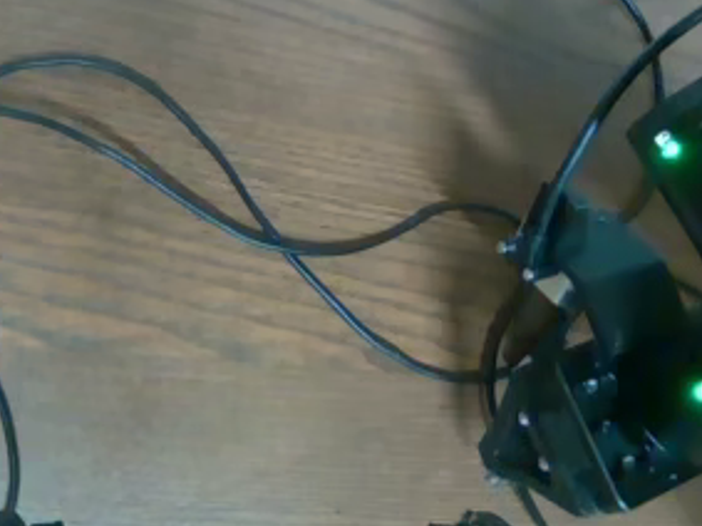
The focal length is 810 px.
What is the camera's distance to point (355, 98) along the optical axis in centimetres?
47.2

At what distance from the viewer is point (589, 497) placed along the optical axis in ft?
1.116

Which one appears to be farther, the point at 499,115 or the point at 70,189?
the point at 499,115

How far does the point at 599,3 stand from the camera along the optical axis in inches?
22.03

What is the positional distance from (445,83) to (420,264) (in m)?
0.115

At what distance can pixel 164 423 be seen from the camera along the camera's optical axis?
39.5 cm

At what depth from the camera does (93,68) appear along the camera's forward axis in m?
0.413

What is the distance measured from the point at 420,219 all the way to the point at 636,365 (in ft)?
0.554

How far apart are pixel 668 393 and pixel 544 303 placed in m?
0.178

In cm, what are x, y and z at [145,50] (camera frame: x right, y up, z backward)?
(-11.2, 11.5, -42.7)

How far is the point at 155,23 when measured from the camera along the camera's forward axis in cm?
43.2

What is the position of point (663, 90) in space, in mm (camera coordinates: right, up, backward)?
(203, 114, -562)

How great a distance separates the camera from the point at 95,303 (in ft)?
1.284

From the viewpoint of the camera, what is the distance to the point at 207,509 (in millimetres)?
395

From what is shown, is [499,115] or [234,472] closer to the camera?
[234,472]

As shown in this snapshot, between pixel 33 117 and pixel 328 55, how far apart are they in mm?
173

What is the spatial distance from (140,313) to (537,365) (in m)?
0.191

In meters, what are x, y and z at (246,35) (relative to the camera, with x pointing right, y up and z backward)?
(-0.060, 0.128, -0.453)

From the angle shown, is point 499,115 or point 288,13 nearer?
point 288,13

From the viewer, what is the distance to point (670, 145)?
283mm

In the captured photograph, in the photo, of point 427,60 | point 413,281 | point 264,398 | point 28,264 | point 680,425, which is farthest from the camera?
point 427,60

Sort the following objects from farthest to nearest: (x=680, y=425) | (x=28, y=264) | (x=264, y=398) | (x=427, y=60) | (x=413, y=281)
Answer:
(x=427, y=60), (x=413, y=281), (x=264, y=398), (x=28, y=264), (x=680, y=425)

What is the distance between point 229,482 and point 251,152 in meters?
0.176
